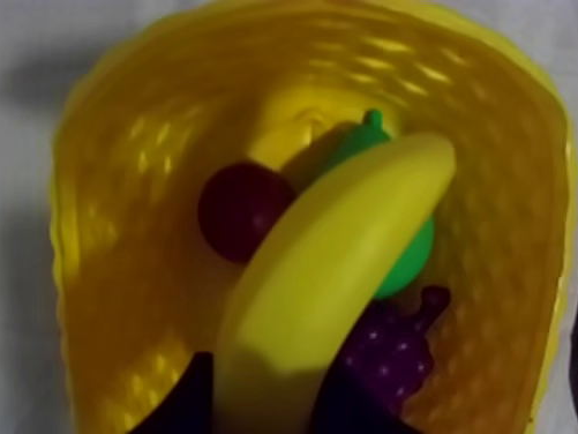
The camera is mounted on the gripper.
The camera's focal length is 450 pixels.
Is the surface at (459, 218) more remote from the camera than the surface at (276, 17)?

Yes

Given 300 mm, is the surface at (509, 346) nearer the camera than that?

Yes

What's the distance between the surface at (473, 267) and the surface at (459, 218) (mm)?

Approx. 22 mm

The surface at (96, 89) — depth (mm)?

Approx. 134 mm

